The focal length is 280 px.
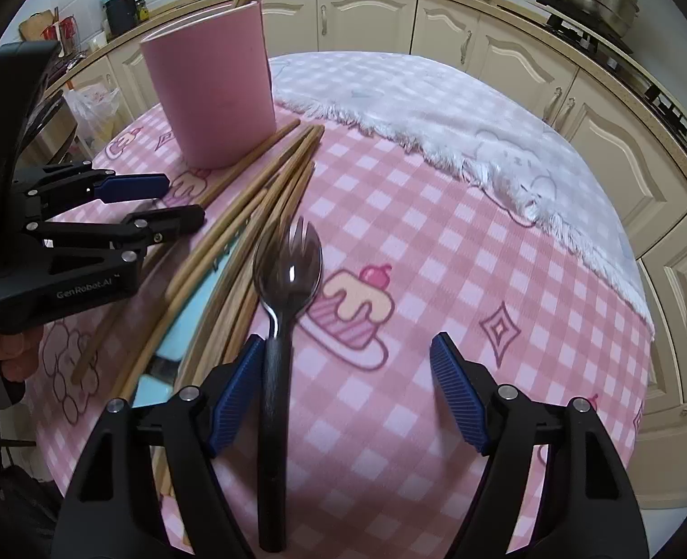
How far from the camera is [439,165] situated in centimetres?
17.2

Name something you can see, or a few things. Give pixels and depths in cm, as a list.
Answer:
- chopsticks (256,199): 15.9 cm
- white fringed cloth (437,108): 20.6 cm
- black-handled spork (280,330): 12.3 cm

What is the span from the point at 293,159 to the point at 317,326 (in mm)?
110

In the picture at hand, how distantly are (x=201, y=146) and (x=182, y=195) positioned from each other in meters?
0.037

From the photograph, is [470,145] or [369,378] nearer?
[369,378]

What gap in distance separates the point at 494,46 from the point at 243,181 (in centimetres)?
89.2

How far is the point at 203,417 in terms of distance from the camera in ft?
0.226

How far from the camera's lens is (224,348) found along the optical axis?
0.119 meters

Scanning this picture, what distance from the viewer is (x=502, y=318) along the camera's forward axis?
128 millimetres

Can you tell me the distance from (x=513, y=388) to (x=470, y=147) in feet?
0.581

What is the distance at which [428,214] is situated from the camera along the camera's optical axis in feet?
0.513

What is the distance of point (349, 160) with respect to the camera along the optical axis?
0.576 ft

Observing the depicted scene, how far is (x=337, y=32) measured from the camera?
792 mm

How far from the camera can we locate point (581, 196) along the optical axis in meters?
0.167

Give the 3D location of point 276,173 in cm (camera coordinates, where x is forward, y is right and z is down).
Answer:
(17.0, -4.4, -6.9)

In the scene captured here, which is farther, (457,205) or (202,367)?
(457,205)

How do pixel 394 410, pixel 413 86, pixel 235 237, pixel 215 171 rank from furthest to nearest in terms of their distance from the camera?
pixel 413 86, pixel 215 171, pixel 235 237, pixel 394 410

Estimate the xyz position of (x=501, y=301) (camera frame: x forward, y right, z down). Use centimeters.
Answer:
(13.2, 8.4, 1.2)
